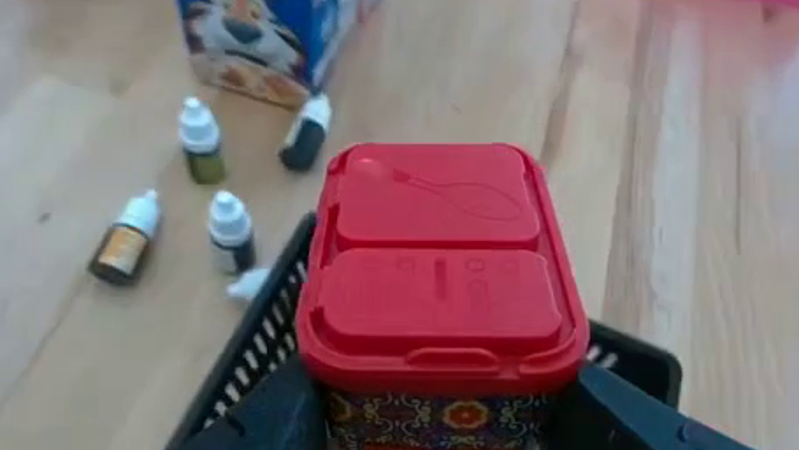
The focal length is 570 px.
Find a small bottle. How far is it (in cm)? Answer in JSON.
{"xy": [123, 250], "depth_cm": 24.8}
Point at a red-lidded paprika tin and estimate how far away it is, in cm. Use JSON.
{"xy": [443, 331], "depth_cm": 8.0}
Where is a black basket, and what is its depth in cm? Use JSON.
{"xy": [260, 348], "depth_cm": 21.0}
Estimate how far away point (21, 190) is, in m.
0.275
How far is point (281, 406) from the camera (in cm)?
7.8
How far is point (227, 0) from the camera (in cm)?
27.0
